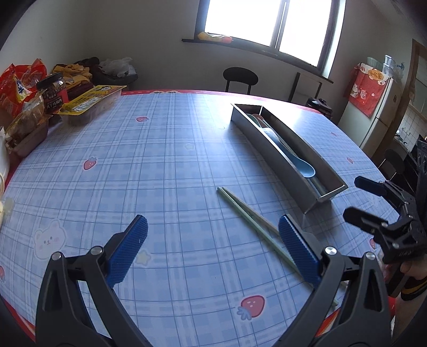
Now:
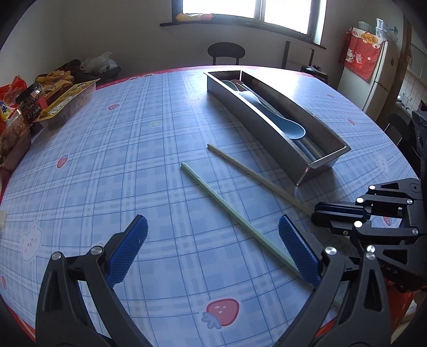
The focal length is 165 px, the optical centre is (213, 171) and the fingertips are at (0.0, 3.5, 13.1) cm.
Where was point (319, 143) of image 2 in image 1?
[323, 181]
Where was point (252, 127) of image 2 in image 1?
[273, 163]
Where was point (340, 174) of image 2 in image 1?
[337, 206]
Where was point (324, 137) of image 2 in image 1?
[327, 177]
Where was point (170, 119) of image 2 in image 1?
[202, 144]
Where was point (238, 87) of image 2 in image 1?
[260, 122]
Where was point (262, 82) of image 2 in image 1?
[279, 119]
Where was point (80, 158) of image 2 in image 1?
[113, 166]
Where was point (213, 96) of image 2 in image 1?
[237, 128]
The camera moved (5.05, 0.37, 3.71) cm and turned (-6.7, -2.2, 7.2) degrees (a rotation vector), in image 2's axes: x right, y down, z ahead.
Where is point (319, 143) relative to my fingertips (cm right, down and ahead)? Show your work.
Same point in image 1: (323, 181)
Lens distortion: too large to triangulate
Depth ≈ 20.2 cm
Right of the camera ≈ 15.4 cm
Down from the camera ≈ -4.1 cm
From the fingertips = (right, down, depth) - fingertips = (15.4, -4.1, 20.2) - (0.0, 3.5, 13.1) = (15.4, -7.6, 7.1) cm
Between the fingers? no
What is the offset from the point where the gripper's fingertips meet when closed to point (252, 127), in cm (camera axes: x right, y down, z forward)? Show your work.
Same point in image 1: (273, 163)
Lens distortion: small
Corrected for the turn = (273, 163) rotated by (6.7, 2.2, -7.2) degrees = (279, 135)
Disparity in x = 279 - 252 = 27 px
Pixels from centre = 279 - 213 = 66 px
Depth = (focal length * move right - pixels from centre * move ahead) / disparity = (165 * 5.05 - 66 * 3.71) / 27 = (833.25 - 244.86) / 27 = 588.39 / 27 = 21.8 cm
Right of the camera ≈ 5.4 cm
Down from the camera ≈ -6.0 cm
From the fingertips = (right, down, depth) - fingertips = (5.4, -6.0, 21.8) - (0.0, 3.5, 13.1) = (5.4, -9.5, 8.7) cm
Between the fingers? no
